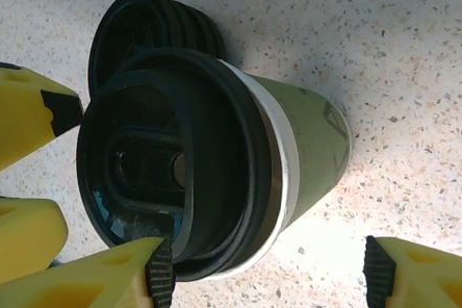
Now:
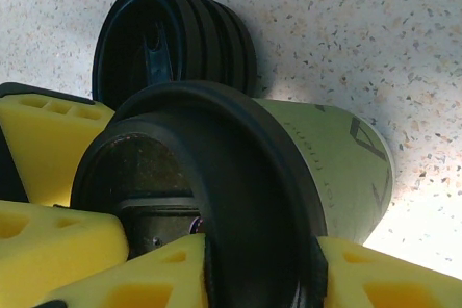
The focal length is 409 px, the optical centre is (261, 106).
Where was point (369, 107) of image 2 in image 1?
[316, 86]
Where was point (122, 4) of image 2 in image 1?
[114, 10]
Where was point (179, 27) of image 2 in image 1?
[164, 24]
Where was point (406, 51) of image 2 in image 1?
[341, 41]
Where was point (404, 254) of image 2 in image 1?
[346, 201]
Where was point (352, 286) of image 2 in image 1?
on the gripper
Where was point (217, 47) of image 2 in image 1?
[195, 40]
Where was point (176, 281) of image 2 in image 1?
on the gripper
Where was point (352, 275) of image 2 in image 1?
on the gripper
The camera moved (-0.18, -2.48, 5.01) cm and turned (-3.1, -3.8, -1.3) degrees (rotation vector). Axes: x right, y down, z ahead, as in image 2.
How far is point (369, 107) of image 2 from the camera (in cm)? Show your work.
Match in image 1: (316, 86)
Lens distortion: small
Without the rotation = (316, 86) rotated by (3.1, 3.8, 1.3) degrees = (345, 65)
Shift in y = 65 - 107 = -42 px
Pixels from centre = 65 - 106 = -41 px
Depth = (focal length * move down - pixels from centre * move ahead) / shift = (409 * (-2.48) - (-41) * 5.01) / (-42) = (-1014.32 - (-205.41)) / (-42) = -808.91 / (-42) = 19.3 cm
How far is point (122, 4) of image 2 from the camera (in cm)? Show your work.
Match in image 1: (114, 10)
Lens distortion: small
Without the rotation = (114, 10) rotated by (3.1, 3.8, 1.3) degrees = (145, -14)
Shift in x = 145 - 122 = 23 px
Pixels from centre = 145 - 261 = -116 px
Depth = (focal length * move right - pixels from centre * move ahead) / shift = (409 * (-0.18) - (-116) * 5.01) / 23 = (-73.62 - (-581.16)) / 23 = 507.54 / 23 = 22.1 cm
